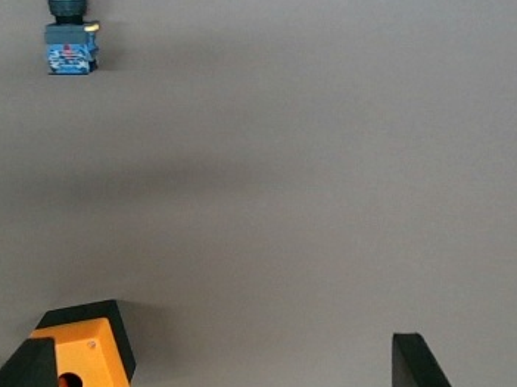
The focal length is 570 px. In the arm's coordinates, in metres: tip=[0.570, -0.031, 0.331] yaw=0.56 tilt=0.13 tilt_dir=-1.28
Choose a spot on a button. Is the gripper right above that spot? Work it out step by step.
Button: at (69, 25)
Where the gripper would land: (260, 112)
Error right in the picture ≈ -0.150 m
Error up in the picture ≈ 0.077 m
Picture right, in the arm's axes = (cos(yaw), sin(yaw)) = (cos(0.56), sin(0.56)) = (0.847, 0.531)
Picture up, in the arm's axes = (-sin(yaw), cos(yaw)) = (-0.531, 0.847)
Move = error right · picture right + error up · picture up = -0.150 · (0.847, 0.531) + 0.077 · (-0.531, 0.847) = (-0.168, -0.014) m
Target = tip + move = (0.570, -0.031) + (-0.168, -0.014) = (0.402, -0.045) m
Distance to move = √((-0.168)² + (-0.014)²) = 0.169 m
Lined up (within 0.02 m)? 0.169 ≥ 0.02, so no
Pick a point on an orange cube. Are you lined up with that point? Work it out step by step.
Orange cube: at (90, 364)
Where the gripper would land: (260, 112)
Error right in the picture ≈ -0.147 m
Error up in the picture ≈ -0.208 m
Picture right, in the arm's axes = (cos(yaw), sin(yaw)) = (cos(0.56), sin(0.56)) = (0.847, 0.531)
Picture up, in the arm's axes = (-sin(yaw), cos(yaw)) = (-0.531, 0.847)
Move = error right · picture right + error up · picture up = -0.147 · (0.847, 0.531) + (-0.208) · (-0.531, 0.847) = (-0.014, -0.254) m
Target = tip + move = (0.570, -0.031) + (-0.014, -0.254) = (0.556, -0.285) m
Distance to move = √((-0.014)² + (-0.254)²) = 0.254 m
Lined up (within 0.02 m)? 0.254 ≥ 0.02, so no
